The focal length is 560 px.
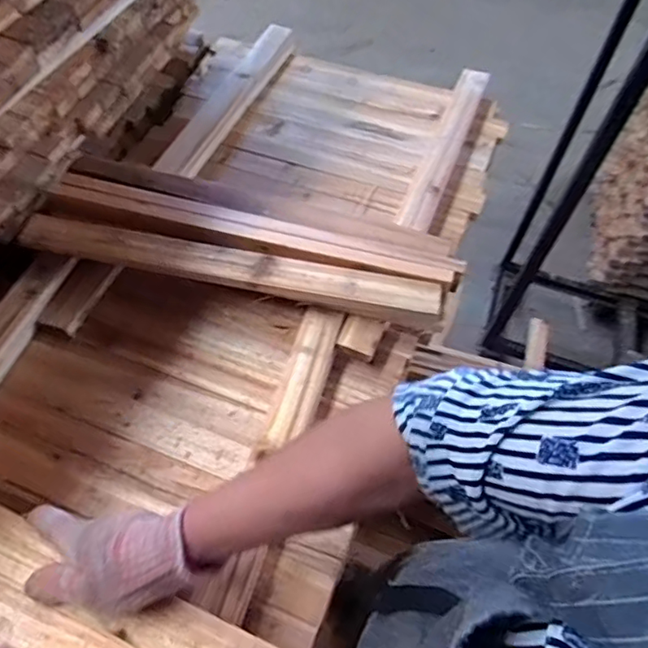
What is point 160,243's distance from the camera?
2.153 ft

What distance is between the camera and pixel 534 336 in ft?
5.459

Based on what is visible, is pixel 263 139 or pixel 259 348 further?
pixel 263 139

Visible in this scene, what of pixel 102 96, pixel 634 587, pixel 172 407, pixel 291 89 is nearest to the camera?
pixel 634 587

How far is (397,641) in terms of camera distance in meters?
0.457

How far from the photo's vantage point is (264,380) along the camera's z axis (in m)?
0.645

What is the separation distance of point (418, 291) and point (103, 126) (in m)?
0.517

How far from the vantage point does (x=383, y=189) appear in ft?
2.647

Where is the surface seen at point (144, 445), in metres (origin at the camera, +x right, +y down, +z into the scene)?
(-0.191, 0.129, 0.594)

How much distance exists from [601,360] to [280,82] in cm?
192.3

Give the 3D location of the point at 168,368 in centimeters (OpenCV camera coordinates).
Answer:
(-18.1, 5.2, 64.8)

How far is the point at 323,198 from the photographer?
80.0 cm

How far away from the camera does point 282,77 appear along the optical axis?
929 mm

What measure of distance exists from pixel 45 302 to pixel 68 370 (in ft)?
0.293

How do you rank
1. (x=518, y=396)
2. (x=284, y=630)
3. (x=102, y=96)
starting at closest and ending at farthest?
1. (x=518, y=396)
2. (x=284, y=630)
3. (x=102, y=96)

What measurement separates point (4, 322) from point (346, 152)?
526 mm

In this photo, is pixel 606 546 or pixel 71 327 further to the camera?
pixel 71 327

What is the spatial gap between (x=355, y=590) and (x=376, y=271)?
94.7cm

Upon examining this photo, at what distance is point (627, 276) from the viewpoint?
2.186m

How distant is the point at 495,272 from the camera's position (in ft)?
8.023

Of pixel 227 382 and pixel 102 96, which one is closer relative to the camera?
pixel 227 382

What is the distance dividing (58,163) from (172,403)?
37.5cm

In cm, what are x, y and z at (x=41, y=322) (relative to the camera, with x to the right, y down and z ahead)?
(-33.7, -0.2, 65.5)
